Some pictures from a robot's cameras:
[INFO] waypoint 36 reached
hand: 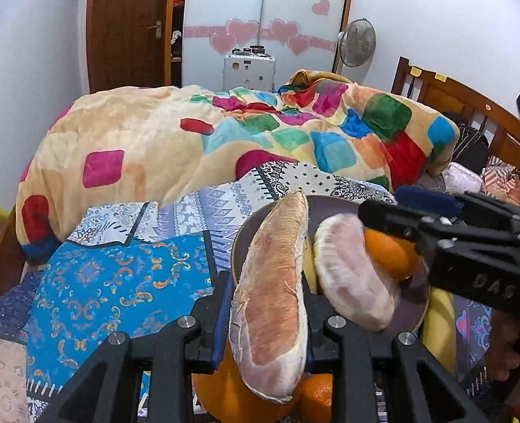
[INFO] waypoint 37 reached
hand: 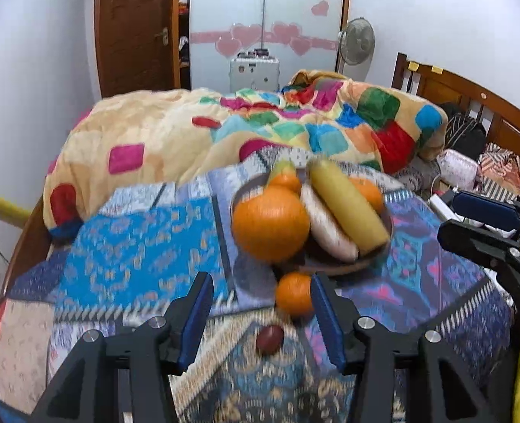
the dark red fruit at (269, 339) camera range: 156 millimeters
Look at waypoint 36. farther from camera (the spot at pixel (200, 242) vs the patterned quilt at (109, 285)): The spot at pixel (200, 242)
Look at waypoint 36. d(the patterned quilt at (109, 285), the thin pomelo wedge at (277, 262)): 174 millimeters
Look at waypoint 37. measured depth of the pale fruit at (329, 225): 206 millimeters
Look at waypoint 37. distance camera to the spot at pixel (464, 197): 117 millimeters
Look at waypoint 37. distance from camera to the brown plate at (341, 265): 207 millimeters
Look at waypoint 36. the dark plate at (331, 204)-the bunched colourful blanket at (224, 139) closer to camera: The dark plate
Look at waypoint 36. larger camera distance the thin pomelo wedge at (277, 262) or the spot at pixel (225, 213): The spot at pixel (225, 213)
